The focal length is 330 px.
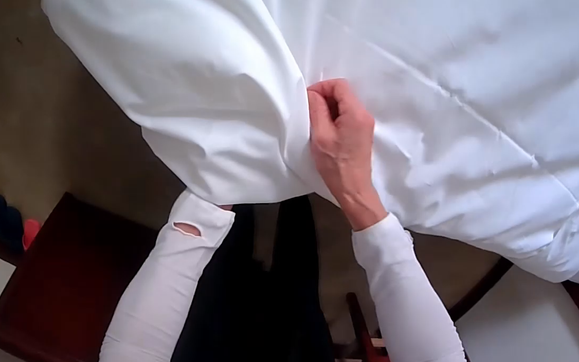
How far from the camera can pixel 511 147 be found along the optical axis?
0.434 metres

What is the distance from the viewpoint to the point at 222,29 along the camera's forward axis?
247mm

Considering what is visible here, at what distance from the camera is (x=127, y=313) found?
0.280m

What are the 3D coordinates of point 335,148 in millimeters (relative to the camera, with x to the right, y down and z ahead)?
(43, -30, 301)

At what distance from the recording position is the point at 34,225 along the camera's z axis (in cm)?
99.8

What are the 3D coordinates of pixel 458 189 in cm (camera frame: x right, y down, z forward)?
(26.0, 1.5, 45.3)

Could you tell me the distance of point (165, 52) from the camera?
9.98 inches

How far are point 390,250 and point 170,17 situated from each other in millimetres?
291

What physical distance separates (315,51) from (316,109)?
6.1 centimetres

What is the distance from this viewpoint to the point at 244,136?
0.298 m

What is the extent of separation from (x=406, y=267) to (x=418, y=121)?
0.188 m

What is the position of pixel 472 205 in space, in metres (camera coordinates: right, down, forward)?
(0.303, 0.041, 0.479)

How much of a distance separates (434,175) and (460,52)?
0.173m

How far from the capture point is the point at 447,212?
476 millimetres

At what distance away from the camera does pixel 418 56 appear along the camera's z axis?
0.337 meters

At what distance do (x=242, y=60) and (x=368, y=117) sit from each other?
13.2cm

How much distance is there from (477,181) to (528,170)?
13.4 centimetres

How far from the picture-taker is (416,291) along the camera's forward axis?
294mm
